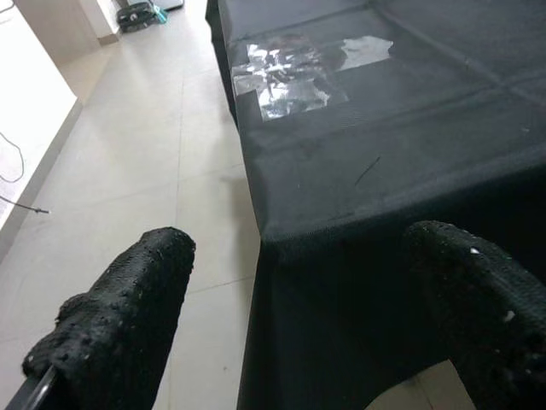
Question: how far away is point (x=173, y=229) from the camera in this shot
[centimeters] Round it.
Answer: 10 cm.

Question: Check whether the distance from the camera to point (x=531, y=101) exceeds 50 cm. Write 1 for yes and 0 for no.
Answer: 0

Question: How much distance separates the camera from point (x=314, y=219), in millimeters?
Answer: 204 mm.

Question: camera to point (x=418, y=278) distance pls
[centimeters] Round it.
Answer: 9 cm.

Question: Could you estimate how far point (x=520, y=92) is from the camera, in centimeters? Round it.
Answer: 25 cm.

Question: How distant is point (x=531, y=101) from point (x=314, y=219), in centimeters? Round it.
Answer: 18 cm.

